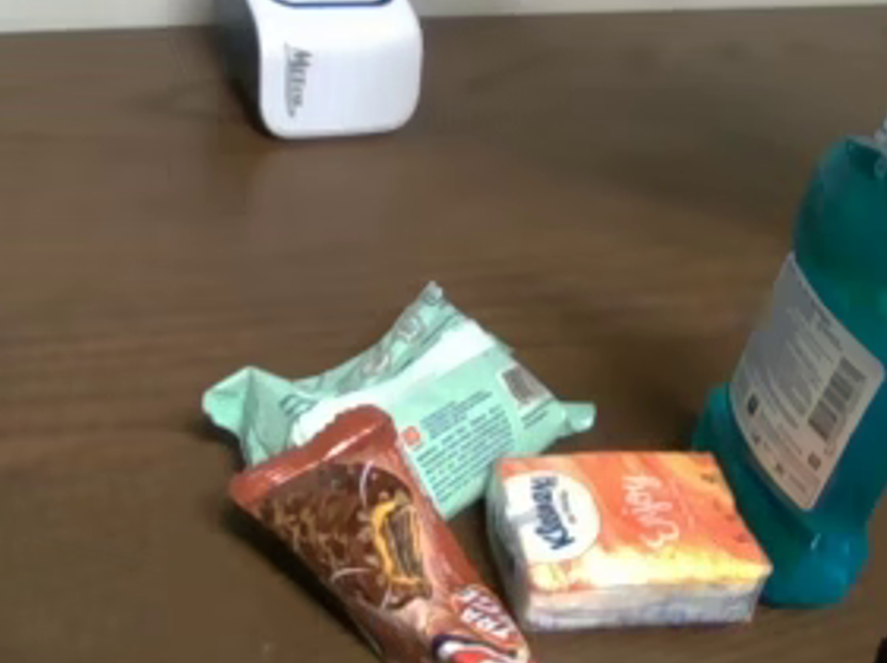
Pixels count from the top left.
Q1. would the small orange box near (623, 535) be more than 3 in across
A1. no

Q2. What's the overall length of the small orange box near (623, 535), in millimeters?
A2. 78 mm

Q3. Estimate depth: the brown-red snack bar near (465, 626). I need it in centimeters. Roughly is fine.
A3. 27 cm

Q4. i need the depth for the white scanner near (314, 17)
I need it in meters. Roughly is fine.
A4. 0.50 m

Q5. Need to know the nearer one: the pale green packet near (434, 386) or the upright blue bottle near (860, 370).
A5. the upright blue bottle

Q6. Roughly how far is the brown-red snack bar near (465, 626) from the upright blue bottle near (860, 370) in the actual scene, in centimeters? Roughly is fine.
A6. 13 cm

